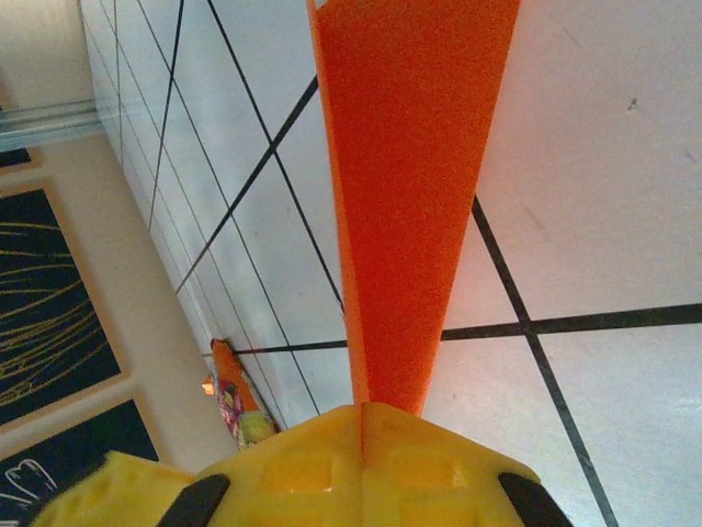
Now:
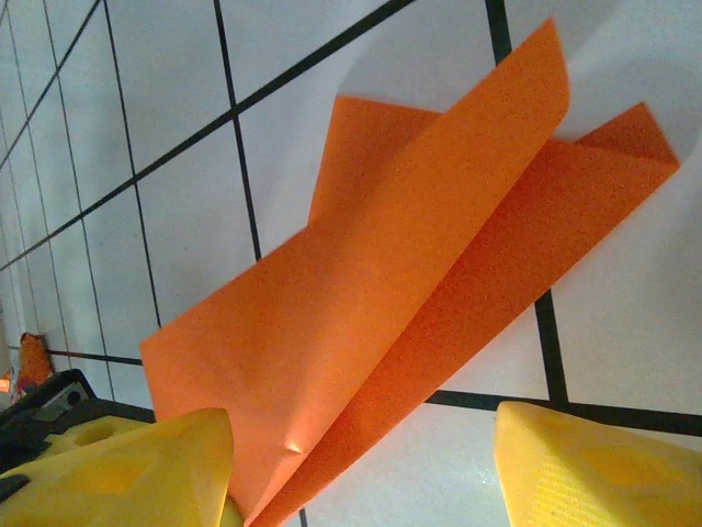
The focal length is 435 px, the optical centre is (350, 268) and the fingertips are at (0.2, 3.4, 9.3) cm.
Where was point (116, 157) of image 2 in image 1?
[247, 139]
